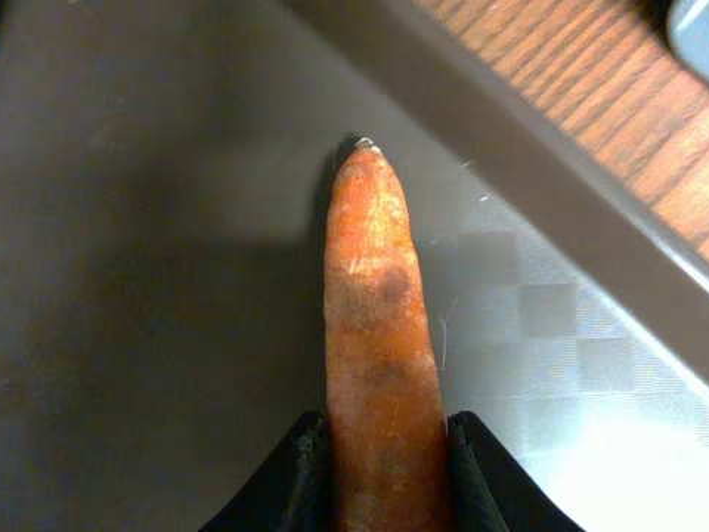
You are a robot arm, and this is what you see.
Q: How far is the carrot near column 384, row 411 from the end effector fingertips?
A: 0.015m
